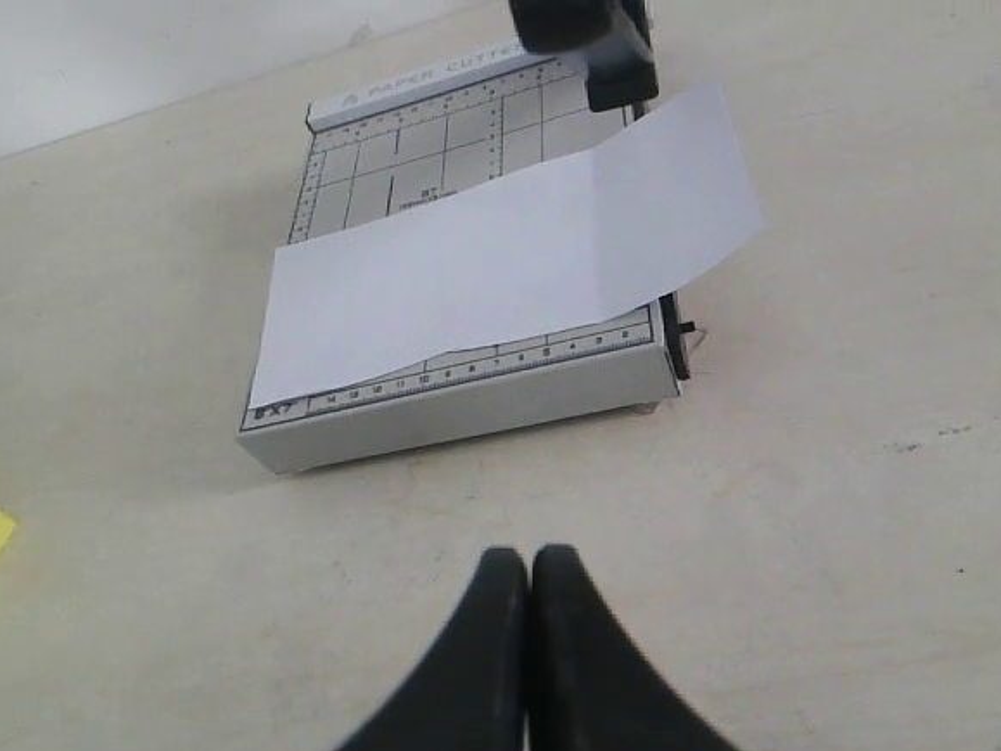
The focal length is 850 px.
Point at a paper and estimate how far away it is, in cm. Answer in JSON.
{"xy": [574, 241], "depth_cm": 35.0}
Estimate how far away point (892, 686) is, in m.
0.248
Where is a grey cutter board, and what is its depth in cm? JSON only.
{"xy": [382, 163], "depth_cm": 43.3}
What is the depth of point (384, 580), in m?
0.326
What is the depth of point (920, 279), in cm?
32.9
